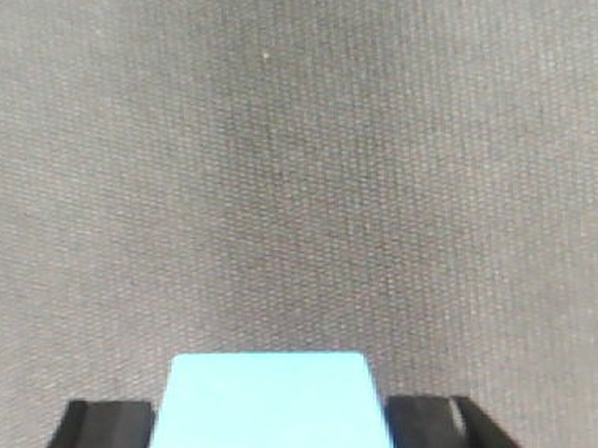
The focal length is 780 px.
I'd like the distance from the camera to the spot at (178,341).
It's about 223 mm away.

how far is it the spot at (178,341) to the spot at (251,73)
Around 80 mm, point to point.

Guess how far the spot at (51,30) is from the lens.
Close to 225 mm.

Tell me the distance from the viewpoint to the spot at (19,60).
225 mm from the camera.

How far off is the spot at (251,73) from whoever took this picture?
The depth is 224 mm.

